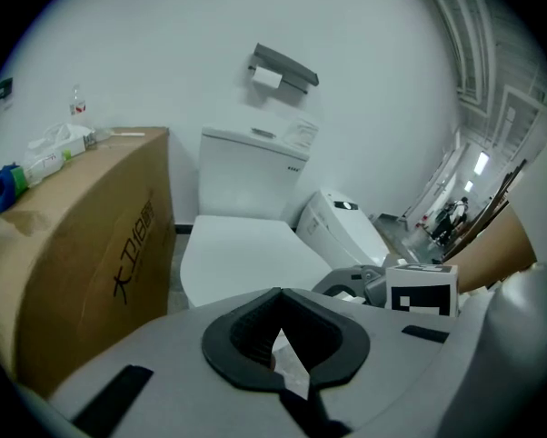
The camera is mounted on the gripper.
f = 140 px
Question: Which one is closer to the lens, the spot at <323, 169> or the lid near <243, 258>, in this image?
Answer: the lid near <243, 258>

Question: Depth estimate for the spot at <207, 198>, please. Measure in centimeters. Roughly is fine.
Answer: 45 centimeters

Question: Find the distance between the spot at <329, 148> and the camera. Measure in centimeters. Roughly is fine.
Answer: 74 centimeters

